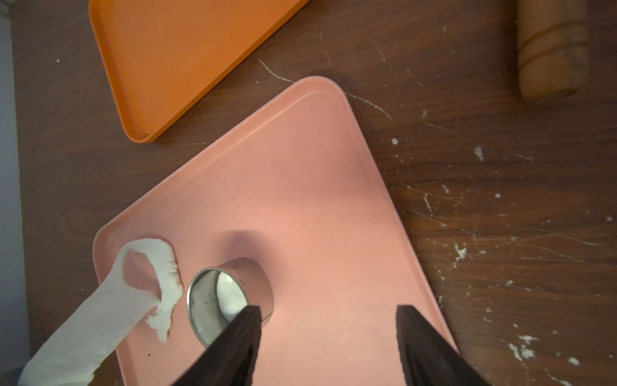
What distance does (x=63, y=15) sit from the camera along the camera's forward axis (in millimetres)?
350

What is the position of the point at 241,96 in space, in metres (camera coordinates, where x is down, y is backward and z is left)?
(-0.096, -0.226, 0.075)

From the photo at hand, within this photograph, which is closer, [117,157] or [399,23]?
[399,23]

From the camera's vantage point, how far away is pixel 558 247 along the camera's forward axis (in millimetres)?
141

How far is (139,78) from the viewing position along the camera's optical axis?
0.277 m

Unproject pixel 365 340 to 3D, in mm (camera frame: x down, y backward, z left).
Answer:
(114, -181, -44)

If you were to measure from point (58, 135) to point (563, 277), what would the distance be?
24.23 inches

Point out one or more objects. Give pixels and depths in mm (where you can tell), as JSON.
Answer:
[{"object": "dumpling wrapper", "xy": [230, 294], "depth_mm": 214}, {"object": "ring cutter", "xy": [201, 314]}]

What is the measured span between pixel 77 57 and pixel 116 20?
0.317 feet

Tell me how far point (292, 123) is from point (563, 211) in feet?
0.677

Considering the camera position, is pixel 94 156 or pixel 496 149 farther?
pixel 94 156

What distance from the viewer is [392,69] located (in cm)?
17.7

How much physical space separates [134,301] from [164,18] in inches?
12.79

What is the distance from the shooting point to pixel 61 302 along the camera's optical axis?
32.5cm

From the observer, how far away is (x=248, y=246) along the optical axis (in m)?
0.218

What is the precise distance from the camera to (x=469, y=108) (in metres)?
0.159

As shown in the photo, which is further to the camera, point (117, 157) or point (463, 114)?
point (117, 157)

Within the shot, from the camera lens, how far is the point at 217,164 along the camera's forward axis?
0.764ft
